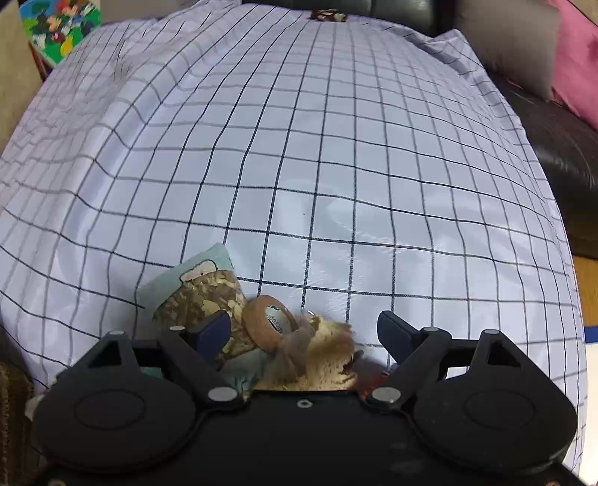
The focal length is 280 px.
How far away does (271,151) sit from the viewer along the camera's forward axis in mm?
253

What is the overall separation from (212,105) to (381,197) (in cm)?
21.6

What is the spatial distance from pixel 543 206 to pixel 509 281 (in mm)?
177

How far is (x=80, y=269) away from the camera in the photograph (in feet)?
0.619

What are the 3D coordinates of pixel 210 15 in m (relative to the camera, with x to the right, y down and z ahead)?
(-0.179, -0.431, 0.364)

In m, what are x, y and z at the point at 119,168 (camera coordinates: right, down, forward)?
(-0.193, -0.081, 0.233)

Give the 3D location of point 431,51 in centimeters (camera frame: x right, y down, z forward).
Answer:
(30.2, -47.3, 50.2)

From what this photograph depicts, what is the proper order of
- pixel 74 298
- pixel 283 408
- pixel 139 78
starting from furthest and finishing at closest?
pixel 139 78 → pixel 74 298 → pixel 283 408

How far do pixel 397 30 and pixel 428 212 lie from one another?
2.131 feet

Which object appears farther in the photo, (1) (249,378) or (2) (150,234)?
(2) (150,234)

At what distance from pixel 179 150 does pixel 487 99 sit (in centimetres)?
59.3

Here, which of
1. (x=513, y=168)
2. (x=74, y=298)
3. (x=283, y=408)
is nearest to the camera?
(x=283, y=408)

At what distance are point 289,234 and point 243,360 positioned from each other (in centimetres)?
10.5

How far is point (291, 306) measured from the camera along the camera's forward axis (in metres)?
0.203

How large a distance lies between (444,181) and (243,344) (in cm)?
24.0

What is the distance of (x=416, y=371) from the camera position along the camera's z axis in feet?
0.215

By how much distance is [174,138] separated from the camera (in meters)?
0.255

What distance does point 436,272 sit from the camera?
0.211 m

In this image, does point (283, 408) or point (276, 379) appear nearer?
point (283, 408)

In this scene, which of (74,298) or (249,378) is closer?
(249,378)

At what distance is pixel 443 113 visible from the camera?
0.320 m

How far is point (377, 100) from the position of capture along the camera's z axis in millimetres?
308

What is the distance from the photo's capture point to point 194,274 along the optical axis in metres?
0.181
